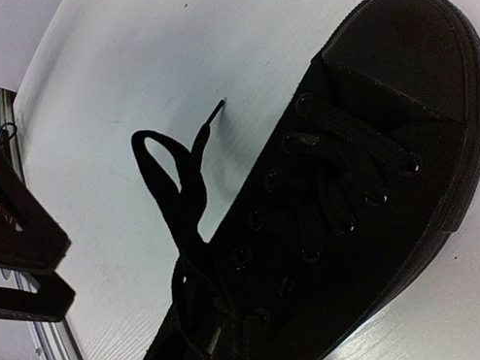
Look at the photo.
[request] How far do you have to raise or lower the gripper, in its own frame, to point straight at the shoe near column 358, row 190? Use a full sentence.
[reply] In the gripper's frame, the vertical correction needed to align with the shoe near column 358, row 190 is 2.6 centimetres up.
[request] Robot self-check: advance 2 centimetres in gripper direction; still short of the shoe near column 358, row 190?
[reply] yes
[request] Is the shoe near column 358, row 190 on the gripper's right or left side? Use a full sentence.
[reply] Relative to my fingers, the shoe near column 358, row 190 is on my right.
